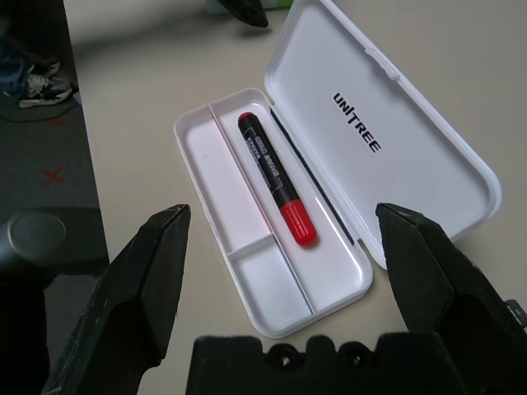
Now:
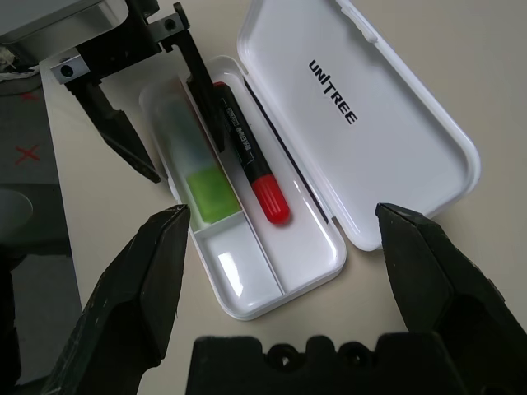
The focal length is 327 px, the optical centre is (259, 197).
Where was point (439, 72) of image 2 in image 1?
[455, 100]
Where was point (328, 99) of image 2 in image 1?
[353, 129]
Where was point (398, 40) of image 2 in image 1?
[414, 71]
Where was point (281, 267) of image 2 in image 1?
[310, 287]
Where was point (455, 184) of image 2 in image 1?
[477, 210]
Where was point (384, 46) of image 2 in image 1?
[406, 83]
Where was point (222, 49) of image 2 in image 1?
[249, 82]
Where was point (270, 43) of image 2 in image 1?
[296, 77]
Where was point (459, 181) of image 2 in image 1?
[480, 207]
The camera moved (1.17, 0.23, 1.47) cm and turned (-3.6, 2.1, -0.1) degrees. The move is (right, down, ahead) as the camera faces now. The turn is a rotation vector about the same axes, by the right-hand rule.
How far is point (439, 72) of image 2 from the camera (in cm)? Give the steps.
In image 1: (455, 100)
Lens distortion: small
Corrected for the turn = (455, 100) rotated by (3.6, -2.1, 0.1) degrees = (443, 80)
Parallax in y = 80 - 72 = 8 px, too small to triangulate
Depth ~ 26.3 cm
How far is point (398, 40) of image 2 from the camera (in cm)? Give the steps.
In image 1: (414, 71)
Lens distortion: small
Corrected for the turn = (414, 71) rotated by (3.6, -2.1, 0.1) degrees = (404, 49)
Parallax in y = 49 - 40 = 9 px, too small to triangulate
Depth ~ 27.9 cm
